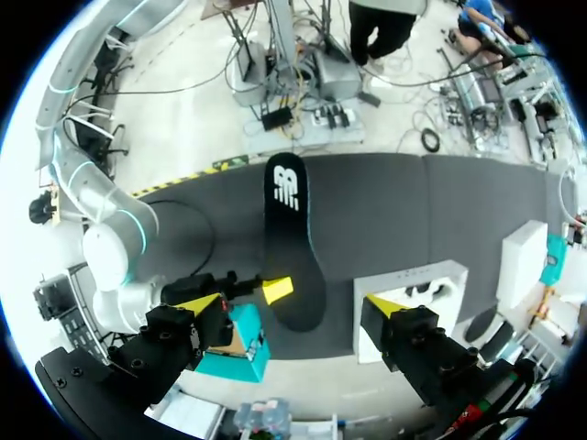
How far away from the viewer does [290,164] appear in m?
0.244

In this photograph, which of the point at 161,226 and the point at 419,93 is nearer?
the point at 161,226

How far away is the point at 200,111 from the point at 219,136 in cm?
34.3

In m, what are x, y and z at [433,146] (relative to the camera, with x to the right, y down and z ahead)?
(1.094, -0.628, 1.150)

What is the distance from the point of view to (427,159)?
1.565 feet

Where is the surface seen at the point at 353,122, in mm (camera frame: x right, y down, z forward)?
(373, -659, 1071)

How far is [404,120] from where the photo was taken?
1.126 m

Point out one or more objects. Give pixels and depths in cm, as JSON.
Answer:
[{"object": "insole", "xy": [293, 229], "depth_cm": 24.3}]

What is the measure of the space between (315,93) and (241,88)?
0.470 m

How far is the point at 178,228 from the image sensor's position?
0.587 m

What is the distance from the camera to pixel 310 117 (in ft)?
3.567

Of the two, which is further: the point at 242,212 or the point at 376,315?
the point at 242,212

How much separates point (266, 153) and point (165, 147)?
989 millimetres

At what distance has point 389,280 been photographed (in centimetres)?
49.0

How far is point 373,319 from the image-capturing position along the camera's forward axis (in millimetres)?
94

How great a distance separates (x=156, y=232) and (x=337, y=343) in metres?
0.657

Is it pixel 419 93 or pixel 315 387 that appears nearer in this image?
pixel 315 387

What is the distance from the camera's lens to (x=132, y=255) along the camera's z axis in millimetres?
234
